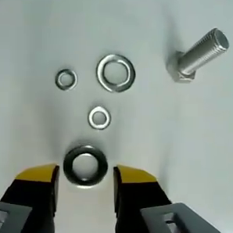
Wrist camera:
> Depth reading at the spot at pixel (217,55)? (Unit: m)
0.106 m.
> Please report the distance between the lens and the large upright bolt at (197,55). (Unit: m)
0.118 m.
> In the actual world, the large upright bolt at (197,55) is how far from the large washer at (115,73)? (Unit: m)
0.074 m.
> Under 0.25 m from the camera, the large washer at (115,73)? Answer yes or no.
Yes.
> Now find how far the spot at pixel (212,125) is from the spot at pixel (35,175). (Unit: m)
0.175 m.
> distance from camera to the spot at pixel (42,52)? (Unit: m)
0.131 m.
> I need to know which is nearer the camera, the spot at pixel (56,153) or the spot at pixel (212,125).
The spot at pixel (56,153).
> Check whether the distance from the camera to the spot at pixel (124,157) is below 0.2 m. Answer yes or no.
Yes.
